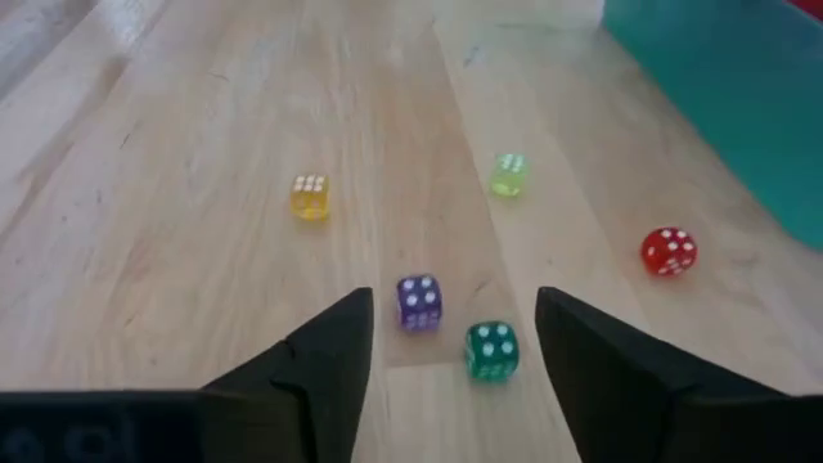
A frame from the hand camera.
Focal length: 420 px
Query: On a slide of this picture viewed from its printed side, which way from the small red die near (669, 251) is the yellow die near (310, 197), left or right?
a. right b. left
Result: b. left
Query: Moving the yellow die near (310, 197) only sideways to close the gap with the pale green die near (511, 174), does it go right or left?
a. right b. left
Result: a. right
Query: If a tape measure were stretched from the small red die near (669, 251) to the pale green die near (511, 174), which way would it unroll in the image, left or right?
a. right b. left
Result: b. left
